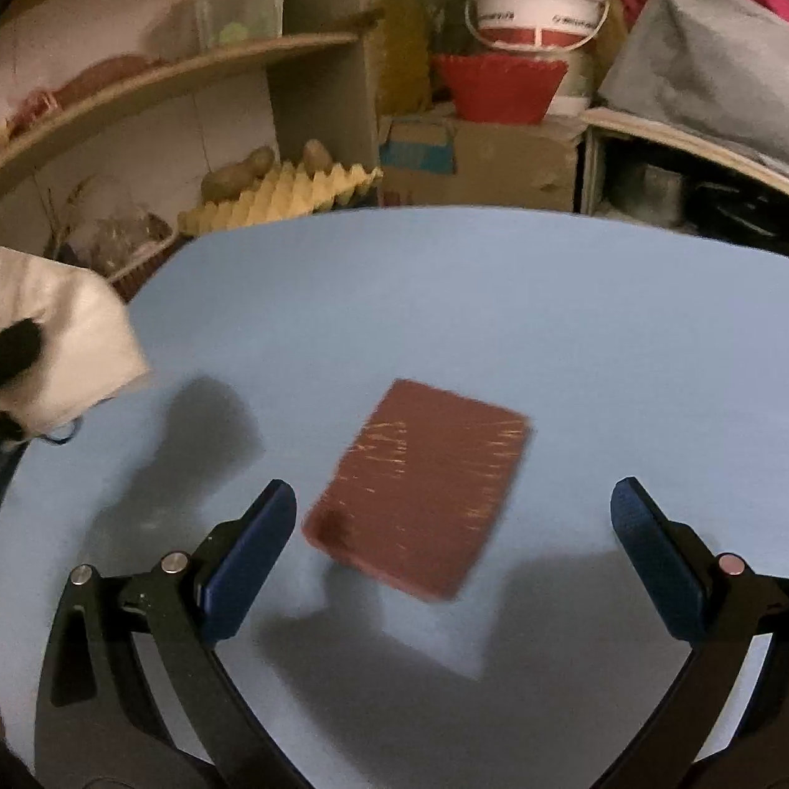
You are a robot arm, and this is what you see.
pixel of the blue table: (574, 329)
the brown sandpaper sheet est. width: 59 mm
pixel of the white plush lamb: White plush lamb not found
